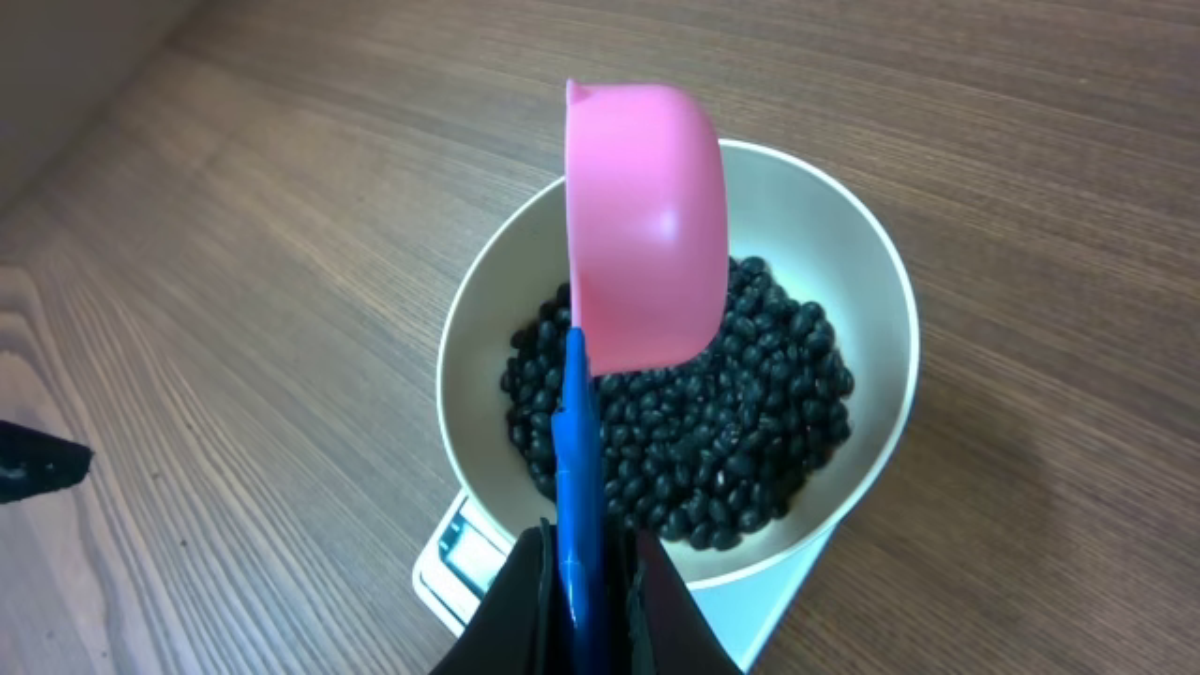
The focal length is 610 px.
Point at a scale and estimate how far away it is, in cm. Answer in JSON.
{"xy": [464, 554], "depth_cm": 29.1}
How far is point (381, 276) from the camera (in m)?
0.41
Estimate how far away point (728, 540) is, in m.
0.22
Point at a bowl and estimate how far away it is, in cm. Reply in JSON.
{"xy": [801, 224], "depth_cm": 23.4}
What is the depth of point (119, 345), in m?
0.48
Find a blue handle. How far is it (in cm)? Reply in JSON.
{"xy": [582, 552], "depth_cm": 7.7}
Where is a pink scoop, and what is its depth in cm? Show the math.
Pixel: (647, 218)
Edges: (569, 227), (726, 227)
Size in the image = 726 - 569 = 157 px
True size ≈ 3.3 cm
Depth = focal length * true size / size in the image = 610 * 3.3 / 157 = 12.8 cm
